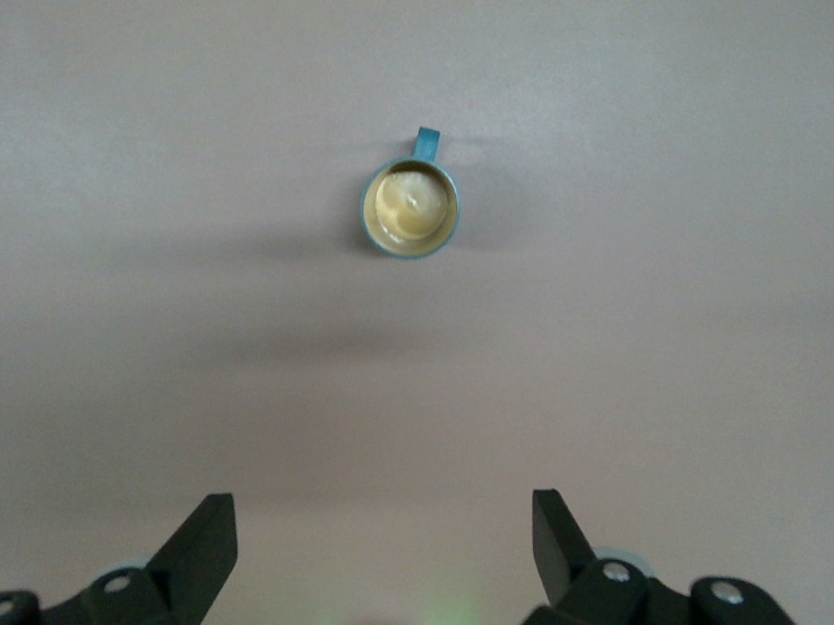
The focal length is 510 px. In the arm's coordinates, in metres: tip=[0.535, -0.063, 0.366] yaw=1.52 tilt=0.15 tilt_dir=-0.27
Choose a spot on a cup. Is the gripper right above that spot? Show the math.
Cup: pixel (408, 207)
Spot straight below the gripper: (417, 278)
Error right in the picture ≈ -0.008 m
Error up in the picture ≈ 0.074 m
Picture right, in the arm's axes = (cos(yaw), sin(yaw)) = (cos(1.52), sin(1.52)) = (0.051, 0.999)
Picture up, in the arm's axes = (-sin(yaw), cos(yaw)) = (-0.999, 0.051)
Move = error right × picture right + error up × picture up = -0.008 × (0.051, 0.999) + 0.074 × (-0.999, 0.051) = (-0.074, -0.004) m
Goal = tip + move = (0.535, -0.063) + (-0.074, -0.004) = (0.461, -0.067) m
Length of the move = √((-0.074)² + (-0.004)²) = 0.074 m
Lined up (within 0.02 m)? 0.074 ≥ 0.02, so no
